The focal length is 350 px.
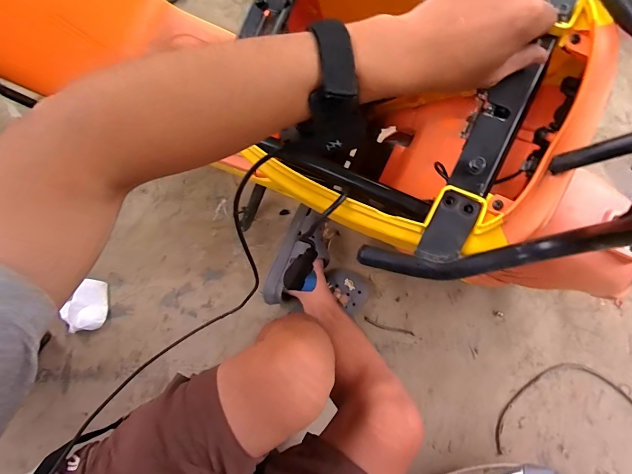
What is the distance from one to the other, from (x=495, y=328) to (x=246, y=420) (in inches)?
25.40

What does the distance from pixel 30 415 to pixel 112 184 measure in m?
0.79

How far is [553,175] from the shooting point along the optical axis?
299mm

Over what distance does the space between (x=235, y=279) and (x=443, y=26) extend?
71.0 cm

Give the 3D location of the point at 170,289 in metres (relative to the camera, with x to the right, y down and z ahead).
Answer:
(-0.345, 0.124, 0.827)

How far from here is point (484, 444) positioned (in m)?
0.72

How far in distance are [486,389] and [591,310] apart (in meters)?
0.31

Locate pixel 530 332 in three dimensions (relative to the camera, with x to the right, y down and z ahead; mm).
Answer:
(478, 212, 777)

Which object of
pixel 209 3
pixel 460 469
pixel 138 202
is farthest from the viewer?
pixel 209 3

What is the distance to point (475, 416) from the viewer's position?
2.430ft

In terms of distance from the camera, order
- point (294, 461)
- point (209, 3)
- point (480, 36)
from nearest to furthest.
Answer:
point (480, 36) → point (294, 461) → point (209, 3)

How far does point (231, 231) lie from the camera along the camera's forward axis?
88.5cm

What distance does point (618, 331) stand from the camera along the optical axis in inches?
30.78

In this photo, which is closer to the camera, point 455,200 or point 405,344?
point 455,200

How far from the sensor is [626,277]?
504mm

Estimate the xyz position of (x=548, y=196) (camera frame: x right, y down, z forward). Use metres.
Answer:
(0.200, -0.034, 0.300)

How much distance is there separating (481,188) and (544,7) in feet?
0.44

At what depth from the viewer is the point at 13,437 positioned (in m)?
0.68

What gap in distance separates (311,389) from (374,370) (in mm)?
193

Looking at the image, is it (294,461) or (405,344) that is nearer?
(294,461)

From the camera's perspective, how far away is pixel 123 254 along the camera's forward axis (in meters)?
0.83

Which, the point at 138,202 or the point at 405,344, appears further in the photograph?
the point at 138,202

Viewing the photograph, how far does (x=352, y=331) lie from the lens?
0.61 m
